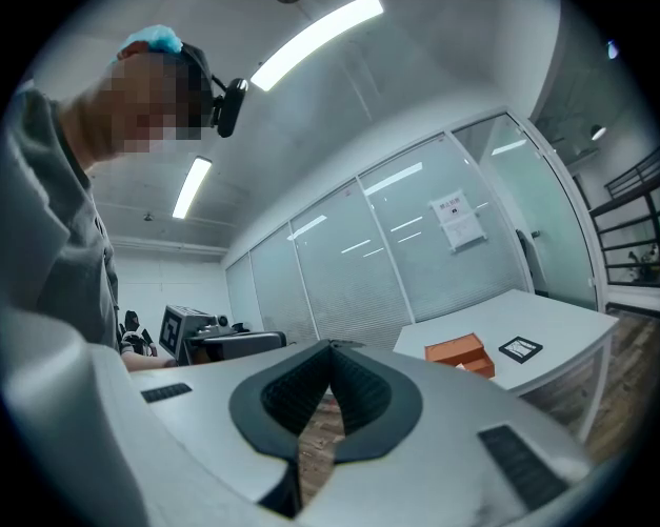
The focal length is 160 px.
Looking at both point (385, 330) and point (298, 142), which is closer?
point (385, 330)

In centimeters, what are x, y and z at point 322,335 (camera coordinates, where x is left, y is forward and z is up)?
(8.7, 180.1, -85.7)

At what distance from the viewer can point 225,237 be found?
320.9 centimetres

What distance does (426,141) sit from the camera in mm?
1243

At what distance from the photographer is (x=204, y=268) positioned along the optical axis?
2943 millimetres

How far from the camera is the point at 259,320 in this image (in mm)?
2448

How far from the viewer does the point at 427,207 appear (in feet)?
4.18

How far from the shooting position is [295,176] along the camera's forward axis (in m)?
2.14

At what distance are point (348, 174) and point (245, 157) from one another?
1798 mm

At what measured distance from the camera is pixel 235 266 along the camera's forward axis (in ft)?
9.62

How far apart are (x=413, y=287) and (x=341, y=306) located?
2.502 feet

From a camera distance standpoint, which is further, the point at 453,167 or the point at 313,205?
the point at 313,205

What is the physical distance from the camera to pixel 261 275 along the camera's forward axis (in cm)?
243.8

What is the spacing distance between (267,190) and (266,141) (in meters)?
0.81

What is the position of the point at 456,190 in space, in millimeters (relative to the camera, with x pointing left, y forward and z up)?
(-1143, 1132, 653)

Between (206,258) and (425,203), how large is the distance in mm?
4109

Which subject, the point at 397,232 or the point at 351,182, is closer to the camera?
the point at 397,232

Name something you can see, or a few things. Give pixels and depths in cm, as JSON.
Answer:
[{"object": "box", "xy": [462, 356], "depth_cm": 46.6}]
